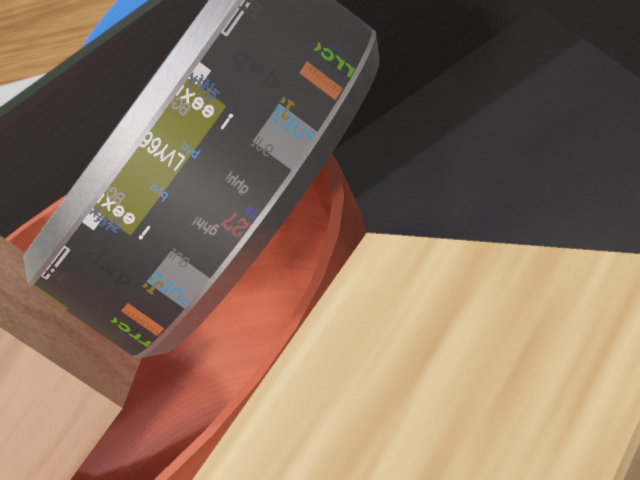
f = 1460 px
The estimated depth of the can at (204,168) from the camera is 10.4 inches.
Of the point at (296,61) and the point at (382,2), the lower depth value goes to the point at (296,61).
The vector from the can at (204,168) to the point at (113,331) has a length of 1.8 inches.
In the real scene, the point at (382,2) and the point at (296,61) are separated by 7.1 inches, point to point.
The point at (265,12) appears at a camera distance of 10.8 inches.
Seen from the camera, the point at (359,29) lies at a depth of 11.4 inches.
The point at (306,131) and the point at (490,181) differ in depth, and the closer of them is the point at (306,131).
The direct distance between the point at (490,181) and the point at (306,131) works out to 5.4 inches.
